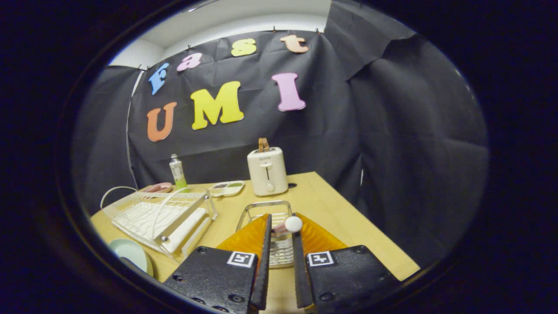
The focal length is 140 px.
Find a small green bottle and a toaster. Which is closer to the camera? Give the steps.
Small green bottle: at (175, 164), depth: about 50.2 cm
Toaster: at (266, 162), depth: about 45.4 cm
Depths: 45.4 < 50.2
Closer: toaster
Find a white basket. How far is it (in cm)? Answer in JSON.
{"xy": [171, 215], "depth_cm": 30.0}
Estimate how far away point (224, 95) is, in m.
0.722
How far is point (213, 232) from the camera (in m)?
0.264
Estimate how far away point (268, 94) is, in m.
0.744
